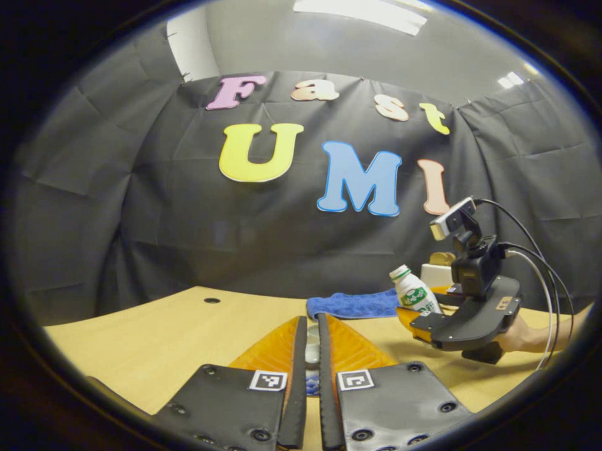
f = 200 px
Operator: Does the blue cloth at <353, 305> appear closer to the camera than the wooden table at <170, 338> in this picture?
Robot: No.
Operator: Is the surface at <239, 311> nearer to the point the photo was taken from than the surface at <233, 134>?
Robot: Yes.
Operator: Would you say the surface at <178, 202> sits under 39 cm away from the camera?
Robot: No.
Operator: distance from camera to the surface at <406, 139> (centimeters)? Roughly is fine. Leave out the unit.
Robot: 80
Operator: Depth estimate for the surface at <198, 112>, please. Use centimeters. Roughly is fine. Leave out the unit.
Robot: 76
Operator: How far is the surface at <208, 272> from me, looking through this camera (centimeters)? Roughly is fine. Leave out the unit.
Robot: 70
